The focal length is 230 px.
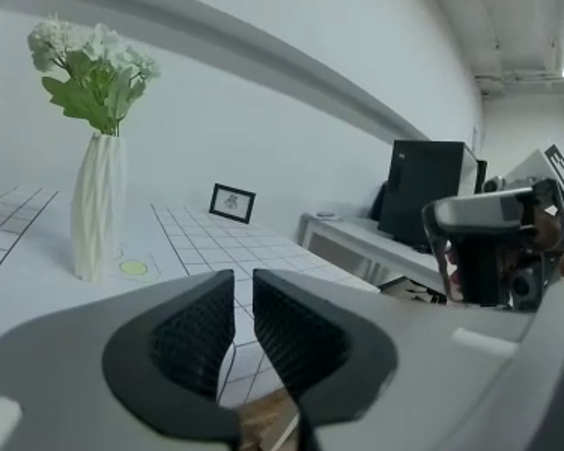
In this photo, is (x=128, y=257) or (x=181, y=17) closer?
(x=128, y=257)

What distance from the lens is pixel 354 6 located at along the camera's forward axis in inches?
33.37

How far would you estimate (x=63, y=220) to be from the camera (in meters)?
0.374

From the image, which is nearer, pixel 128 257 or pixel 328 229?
pixel 128 257

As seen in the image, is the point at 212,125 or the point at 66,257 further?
the point at 212,125

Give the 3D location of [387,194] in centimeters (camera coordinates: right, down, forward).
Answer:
(54.3, -13.9, 113.6)

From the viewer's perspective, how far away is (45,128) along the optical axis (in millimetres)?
466

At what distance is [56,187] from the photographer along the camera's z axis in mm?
560

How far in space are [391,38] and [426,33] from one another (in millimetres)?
728

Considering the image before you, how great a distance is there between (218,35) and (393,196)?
1109 millimetres

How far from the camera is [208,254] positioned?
48.9 centimetres

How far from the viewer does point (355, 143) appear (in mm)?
1352

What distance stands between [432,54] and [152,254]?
7.994 ft

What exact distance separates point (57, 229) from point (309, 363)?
0.515 meters

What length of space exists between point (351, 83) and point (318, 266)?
952mm

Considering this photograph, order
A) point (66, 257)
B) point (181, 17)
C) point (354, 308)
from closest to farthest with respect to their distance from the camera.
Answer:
point (354, 308)
point (66, 257)
point (181, 17)

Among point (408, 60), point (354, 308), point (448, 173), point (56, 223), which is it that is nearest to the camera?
point (354, 308)

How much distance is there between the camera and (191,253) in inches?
18.48

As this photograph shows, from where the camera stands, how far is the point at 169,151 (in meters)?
0.751

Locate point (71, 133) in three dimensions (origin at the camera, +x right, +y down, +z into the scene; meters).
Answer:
(-0.711, -0.273, 0.526)

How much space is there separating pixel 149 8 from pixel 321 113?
956 mm

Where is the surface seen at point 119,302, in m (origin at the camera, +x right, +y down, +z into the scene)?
(-0.060, 0.033, 0.075)

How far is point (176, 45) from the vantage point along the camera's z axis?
60.6 centimetres
